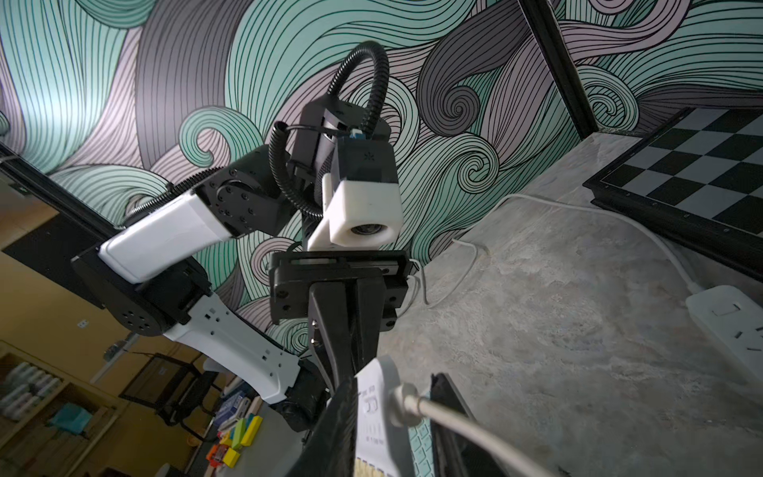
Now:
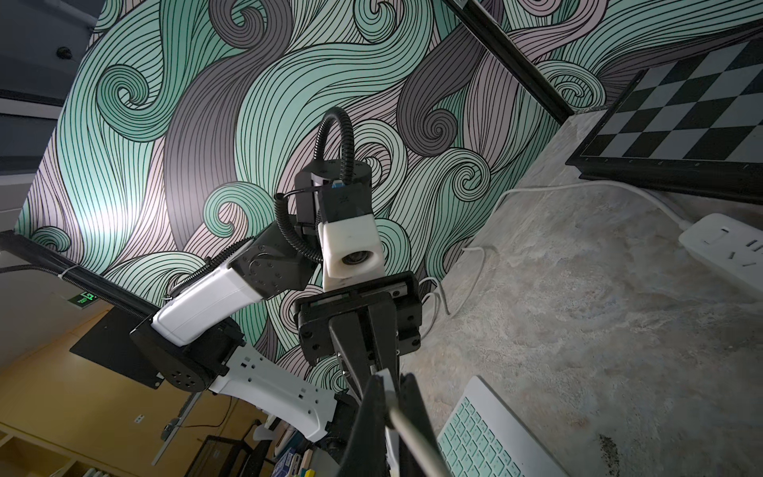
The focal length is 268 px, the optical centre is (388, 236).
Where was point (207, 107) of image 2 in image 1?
[200, 6]
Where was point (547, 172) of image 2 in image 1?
[557, 185]
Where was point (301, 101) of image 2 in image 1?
[314, 32]
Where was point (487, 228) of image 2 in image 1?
[482, 225]
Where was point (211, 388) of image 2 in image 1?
[167, 334]
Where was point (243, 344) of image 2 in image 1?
[209, 293]
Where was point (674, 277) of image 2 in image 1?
[667, 334]
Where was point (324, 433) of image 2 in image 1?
[283, 397]
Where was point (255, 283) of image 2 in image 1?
moved
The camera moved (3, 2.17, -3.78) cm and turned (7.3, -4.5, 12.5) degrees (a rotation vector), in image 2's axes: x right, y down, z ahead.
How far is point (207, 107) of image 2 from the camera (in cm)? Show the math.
In image 1: (200, 6)
Lens distortion: small, but non-square pixels can throw off triangulation
Depth by eye ≈ 61.0 cm
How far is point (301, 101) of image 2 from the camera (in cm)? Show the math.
In image 1: (314, 32)
Lens distortion: small, but non-square pixels can throw off triangulation
Depth by eye ≈ 62.2 cm
